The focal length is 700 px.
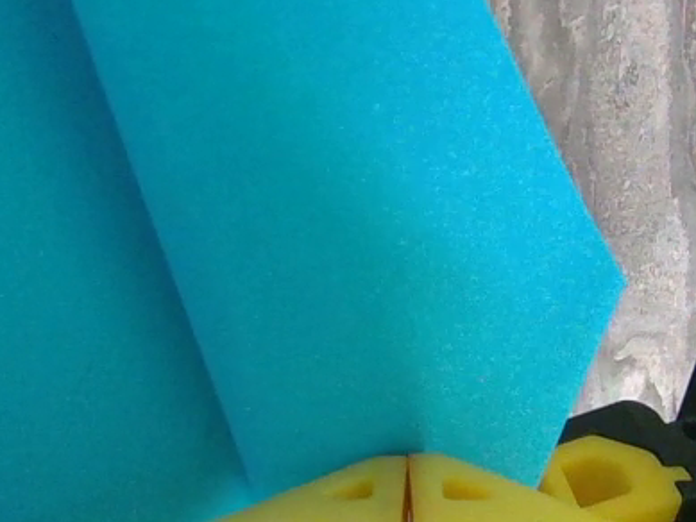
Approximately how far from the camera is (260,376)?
82 millimetres

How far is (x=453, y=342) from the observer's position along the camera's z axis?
87 mm

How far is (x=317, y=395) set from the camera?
84 millimetres

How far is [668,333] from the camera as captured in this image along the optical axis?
24.8cm

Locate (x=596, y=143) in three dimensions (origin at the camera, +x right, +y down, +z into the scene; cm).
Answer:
(6.0, -2.8, 16.6)

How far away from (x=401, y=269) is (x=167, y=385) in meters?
0.029

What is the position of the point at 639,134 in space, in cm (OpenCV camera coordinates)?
(8.0, -3.5, 18.7)

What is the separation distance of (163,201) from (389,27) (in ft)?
0.094

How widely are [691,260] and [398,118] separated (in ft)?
0.716

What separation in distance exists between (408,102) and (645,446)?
90 mm

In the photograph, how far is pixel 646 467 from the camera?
12.3 cm

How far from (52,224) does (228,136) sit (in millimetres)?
18

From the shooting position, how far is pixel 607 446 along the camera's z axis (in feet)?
0.421

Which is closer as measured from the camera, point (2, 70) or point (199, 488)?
point (2, 70)

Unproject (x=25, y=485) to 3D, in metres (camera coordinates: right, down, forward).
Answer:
(-0.033, 0.023, 0.074)

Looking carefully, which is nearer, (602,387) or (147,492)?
(147,492)

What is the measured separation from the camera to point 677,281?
0.797 ft

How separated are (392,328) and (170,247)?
0.088 ft

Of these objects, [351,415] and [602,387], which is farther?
[602,387]

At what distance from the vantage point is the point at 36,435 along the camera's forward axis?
0.240ft

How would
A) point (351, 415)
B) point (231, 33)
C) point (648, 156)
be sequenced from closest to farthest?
point (231, 33) < point (351, 415) < point (648, 156)

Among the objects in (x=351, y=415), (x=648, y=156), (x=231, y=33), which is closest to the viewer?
(x=231, y=33)

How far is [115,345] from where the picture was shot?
7.5 cm
